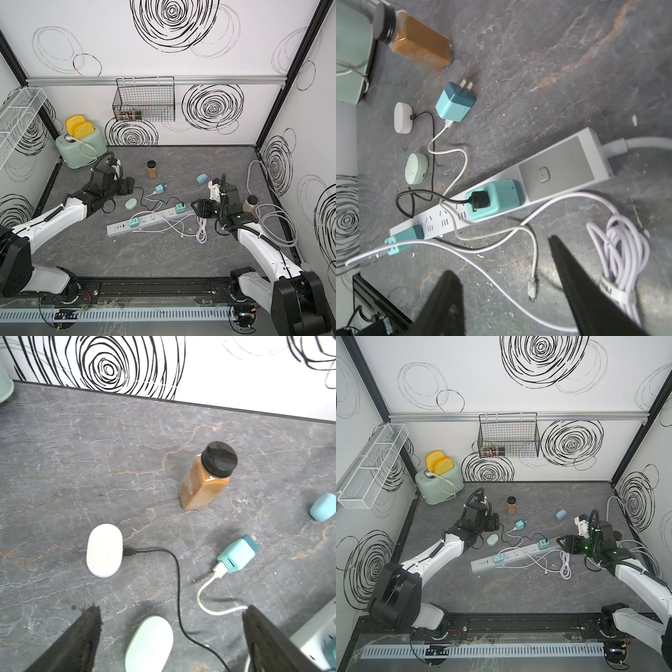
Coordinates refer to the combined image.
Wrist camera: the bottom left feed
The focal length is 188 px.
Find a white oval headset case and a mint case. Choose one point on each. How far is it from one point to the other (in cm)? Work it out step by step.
White oval headset case: pixel (104, 549), depth: about 22.5 cm
Mint case: pixel (149, 644), depth: about 19.7 cm
Difference across the image: about 10.4 cm
Depth difference = 22.5 - 19.7 = 2.8 cm
Straight-line distance = sqrt(difference across the image^2 + depth difference^2) = sqrt(10.4^2 + 2.8^2) = 10.8 cm
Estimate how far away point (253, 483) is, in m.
0.36
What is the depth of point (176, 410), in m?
0.40
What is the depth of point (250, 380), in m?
0.43
